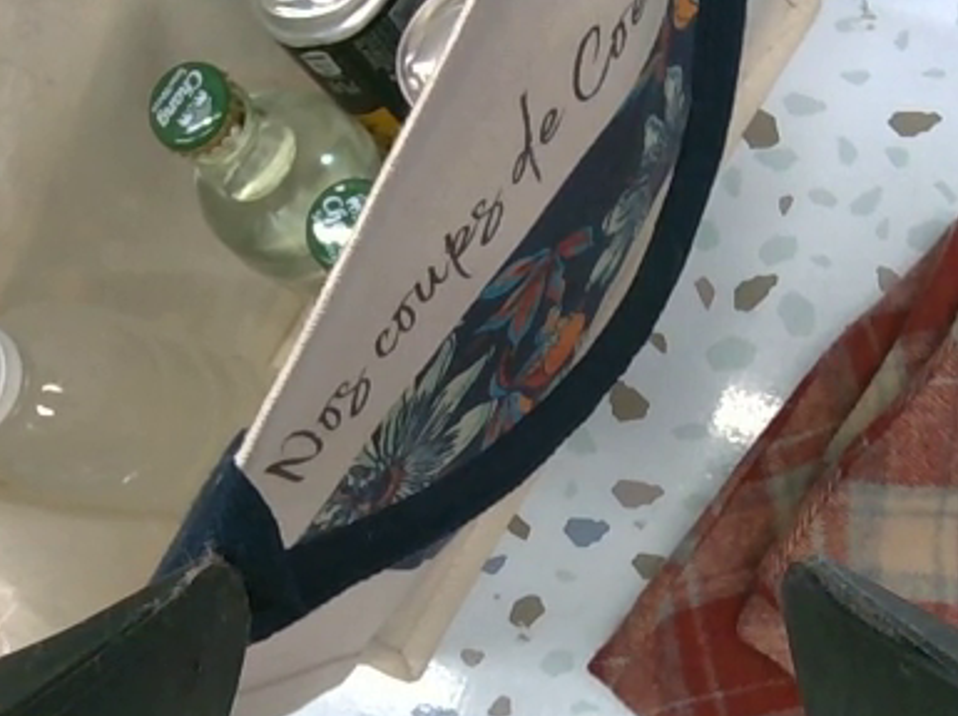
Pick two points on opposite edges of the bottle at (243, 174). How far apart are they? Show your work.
Real size ≈ 5.2 cm
Opposite edges: (214, 233), (285, 92)
Apparent size = sqrt((285 - 214)^2 + (233 - 92)^2) = 158 px
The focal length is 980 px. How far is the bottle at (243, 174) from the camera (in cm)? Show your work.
Distance from the camera = focal length * real size / apparent size = 980 * 5.2 / 158 = 32.3 cm
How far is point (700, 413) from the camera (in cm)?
40.5
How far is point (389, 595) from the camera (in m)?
0.353
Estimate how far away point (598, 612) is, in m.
0.408
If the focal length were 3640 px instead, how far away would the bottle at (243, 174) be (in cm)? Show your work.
Distance from the camera = focal length * real size / apparent size = 3640 * 5.2 / 158 = 119.8 cm
